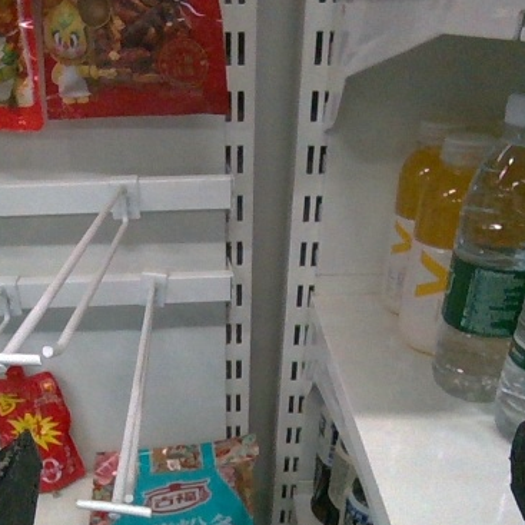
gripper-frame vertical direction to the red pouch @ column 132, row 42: Up.
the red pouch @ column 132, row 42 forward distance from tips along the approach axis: 0.405 m.
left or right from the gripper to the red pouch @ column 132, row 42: Left.
